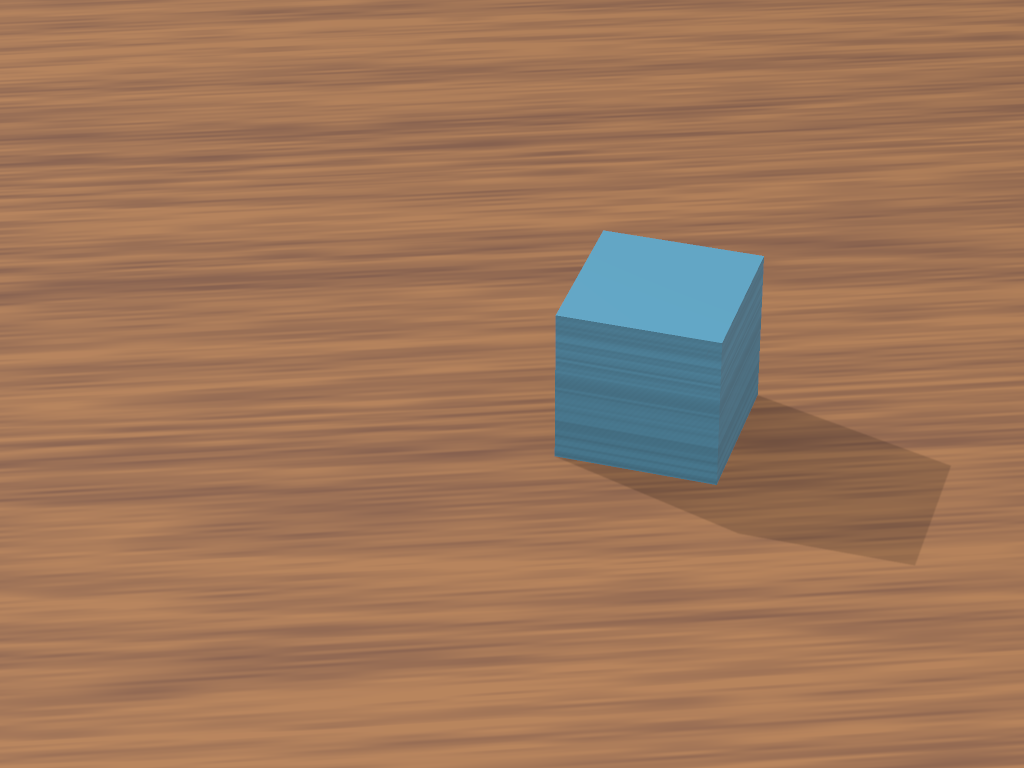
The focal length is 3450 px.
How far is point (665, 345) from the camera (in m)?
0.728
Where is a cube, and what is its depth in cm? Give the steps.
Location: (658, 356)
Endpoints: (638, 470), (674, 242)
Span in the image = √((674 - 638)² + (470 - 242)²) = 231 px
True span ≈ 5.1 cm
Depth = focal length · true span / span in the image = 3450 · 5.1 / 231 = 76.2 cm
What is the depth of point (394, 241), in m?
0.828
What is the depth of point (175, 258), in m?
0.822
